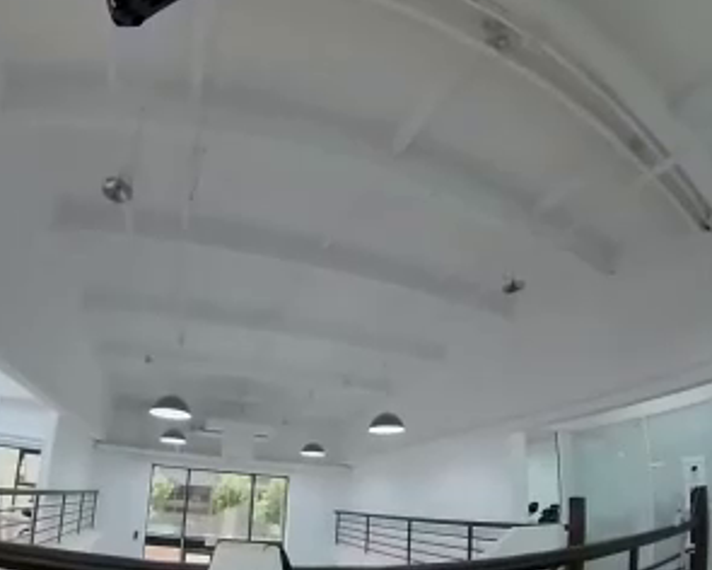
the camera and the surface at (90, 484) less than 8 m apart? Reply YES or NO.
YES
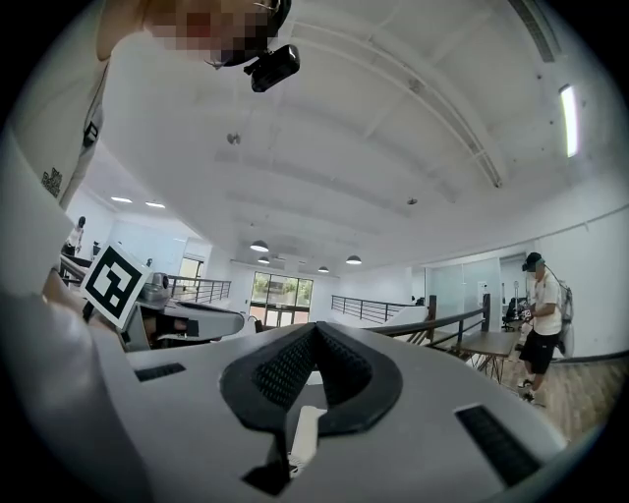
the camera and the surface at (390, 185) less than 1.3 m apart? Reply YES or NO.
NO
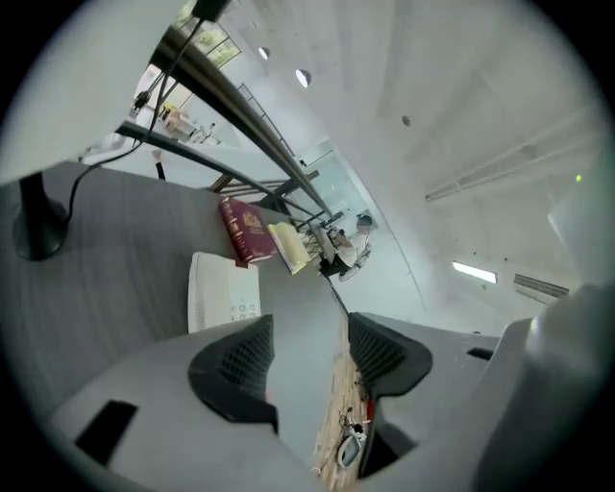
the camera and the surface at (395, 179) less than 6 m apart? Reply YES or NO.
YES
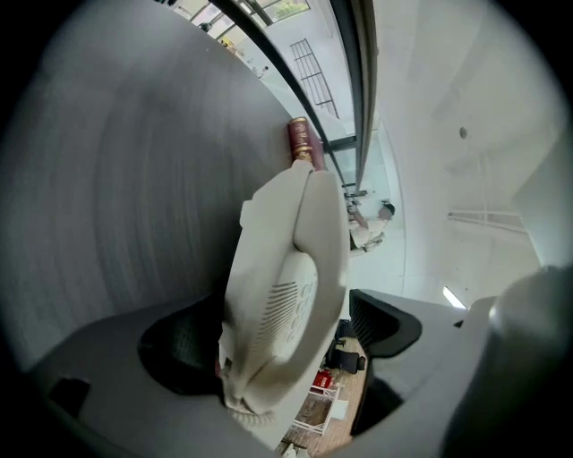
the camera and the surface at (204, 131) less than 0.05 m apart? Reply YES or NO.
NO
